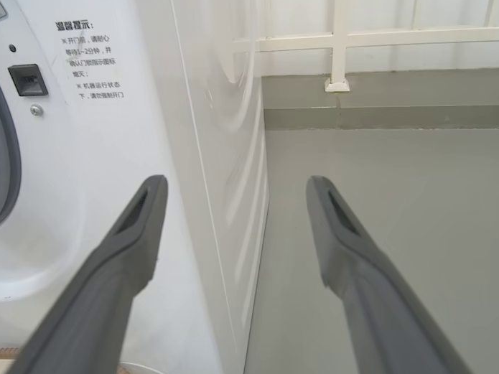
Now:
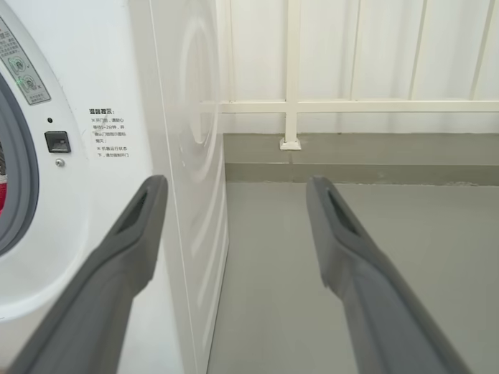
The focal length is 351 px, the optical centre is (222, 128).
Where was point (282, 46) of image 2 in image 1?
out of view
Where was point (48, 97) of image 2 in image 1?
[3, 13]
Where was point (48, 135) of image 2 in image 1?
[14, 71]
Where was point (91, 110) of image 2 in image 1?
[59, 25]
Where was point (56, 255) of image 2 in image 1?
[55, 229]
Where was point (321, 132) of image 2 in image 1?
[372, 71]
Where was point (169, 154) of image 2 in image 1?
[188, 95]
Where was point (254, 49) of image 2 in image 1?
out of view
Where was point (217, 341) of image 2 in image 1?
[261, 308]
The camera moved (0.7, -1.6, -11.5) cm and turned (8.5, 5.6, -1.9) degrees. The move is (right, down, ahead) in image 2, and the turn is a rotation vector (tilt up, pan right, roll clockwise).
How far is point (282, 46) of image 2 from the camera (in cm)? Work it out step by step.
Match in image 1: out of view, so can't triangulate
Depth ~ 108.8 cm
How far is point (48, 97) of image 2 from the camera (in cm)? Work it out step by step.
Match in image 1: (3, 13)
Lens distortion: small
With the camera's turn undone = (3, 13) rotated by (-8.5, -5.6, 1.9) degrees = (-35, 55)
Disparity in x = -35 - 48 = -83 px
Pixels from centre = -35 - 222 = -257 px
Depth = (focal length * move right - pixels from centre * move ahead) / disparity = (351 * 0.7 - (-257) * (-11.5)) / (-83) = (245.7 - 2955.5) / (-83) = -2709.8 / (-83) = 32.6 cm
